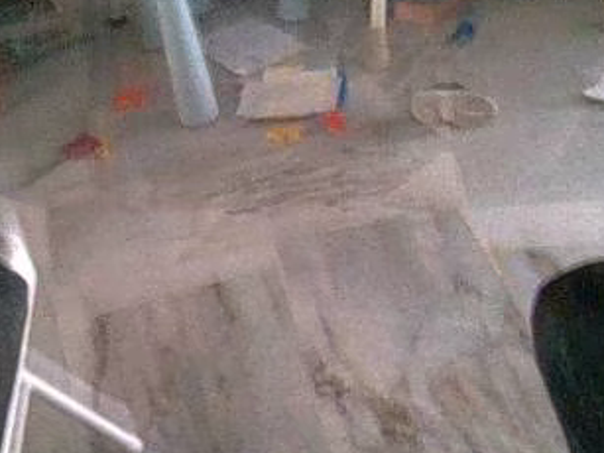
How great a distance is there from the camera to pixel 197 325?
1209mm

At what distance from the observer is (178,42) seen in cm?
158.7

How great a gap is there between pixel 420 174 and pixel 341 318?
38.0 cm

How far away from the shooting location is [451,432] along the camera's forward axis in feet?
3.33

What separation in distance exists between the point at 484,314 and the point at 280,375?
0.31 metres

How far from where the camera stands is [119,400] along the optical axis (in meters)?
1.11

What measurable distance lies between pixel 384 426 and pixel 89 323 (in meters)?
0.50

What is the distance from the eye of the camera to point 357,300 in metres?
1.22

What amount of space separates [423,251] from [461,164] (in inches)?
9.81

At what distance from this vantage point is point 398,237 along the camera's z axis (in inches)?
51.95

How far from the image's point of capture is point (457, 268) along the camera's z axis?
124.9cm

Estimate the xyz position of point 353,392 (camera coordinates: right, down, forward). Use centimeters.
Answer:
(6.8, 22.3, 107.7)

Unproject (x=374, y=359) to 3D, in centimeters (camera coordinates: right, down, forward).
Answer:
(10.0, 18.5, 112.0)

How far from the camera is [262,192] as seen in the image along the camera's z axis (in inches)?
57.58

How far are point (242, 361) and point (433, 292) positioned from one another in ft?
0.99

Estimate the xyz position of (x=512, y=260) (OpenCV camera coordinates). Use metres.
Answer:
(0.318, 0.054, 1.252)

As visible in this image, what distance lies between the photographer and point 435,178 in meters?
1.44
